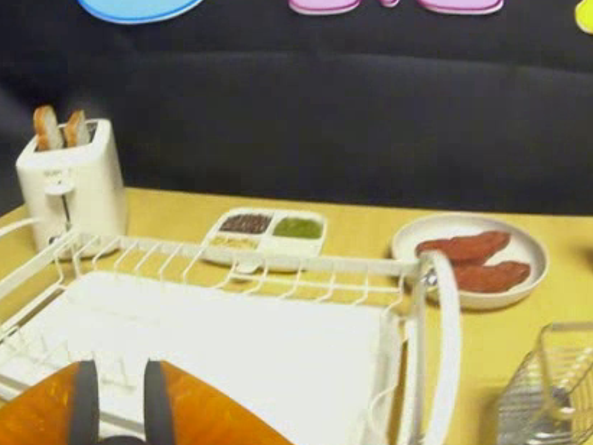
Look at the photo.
The white toaster @ (x=71, y=189) appears at a camera distance of 20.7 in.
The distance from the camera to the round dish @ (x=469, y=256) is 22.3 in.
The white toaster @ (x=71, y=189) lies at a distance from the small white divided tray @ (x=266, y=234) of about 10.8 in.
The small white divided tray @ (x=266, y=234) appears at a camera distance of 26.1 in.
From where the picture was taken, the point at (x=157, y=318) is about 18.5 in away.
Relative to the camera, the point at (x=286, y=94) sits at a depth of 29.5 in.
When the point at (x=313, y=124) and the point at (x=64, y=140) are compared by camera distance, the farther is the point at (x=313, y=124).
